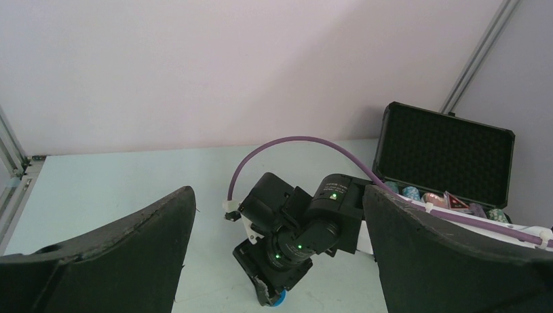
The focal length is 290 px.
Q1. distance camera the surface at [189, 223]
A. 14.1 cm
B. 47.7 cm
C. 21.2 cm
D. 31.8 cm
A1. A. 14.1 cm

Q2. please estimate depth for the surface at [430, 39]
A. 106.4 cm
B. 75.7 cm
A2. B. 75.7 cm

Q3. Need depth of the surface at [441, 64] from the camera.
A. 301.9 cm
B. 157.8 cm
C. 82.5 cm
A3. C. 82.5 cm

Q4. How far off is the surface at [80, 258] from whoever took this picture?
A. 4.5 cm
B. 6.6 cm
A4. B. 6.6 cm

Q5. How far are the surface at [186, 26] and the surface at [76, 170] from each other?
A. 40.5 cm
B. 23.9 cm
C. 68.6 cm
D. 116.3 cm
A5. A. 40.5 cm

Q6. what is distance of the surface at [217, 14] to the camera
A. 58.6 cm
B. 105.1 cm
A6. A. 58.6 cm

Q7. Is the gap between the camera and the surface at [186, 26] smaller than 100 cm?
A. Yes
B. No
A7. A. Yes

